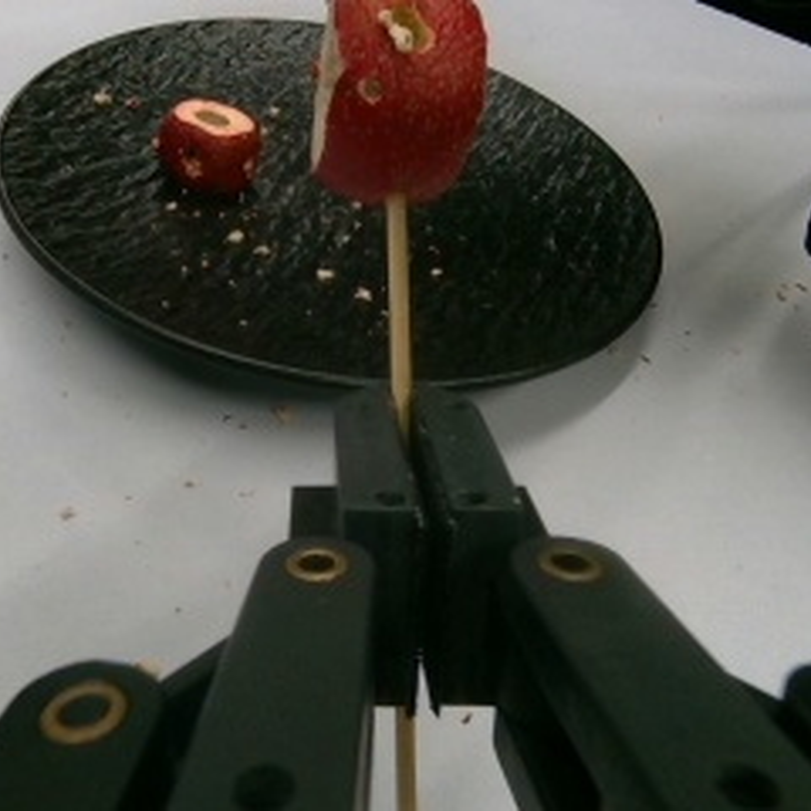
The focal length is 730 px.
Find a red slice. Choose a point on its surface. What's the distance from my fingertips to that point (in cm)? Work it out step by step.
Where the fingertips would meet: at (391, 447), depth ~ 11.2 cm
Red slice: at (207, 140), depth ~ 21.6 cm
Forward = object depth - fingertip depth = 21.6 - 11.2 = 10.4 cm
Right of the fingertips ~ -4.4 cm
Down from the fingertips ~ -8.5 cm
Straight-line distance = sqrt(forward**2 + right**2 + down**2) = sqrt(10.4**2 + (-4.4)**2 + (-8.5)**2) = 14.1 cm
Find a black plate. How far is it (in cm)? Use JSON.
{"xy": [535, 244], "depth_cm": 23.5}
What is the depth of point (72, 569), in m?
0.15
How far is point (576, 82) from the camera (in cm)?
36.5
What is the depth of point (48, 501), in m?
0.16
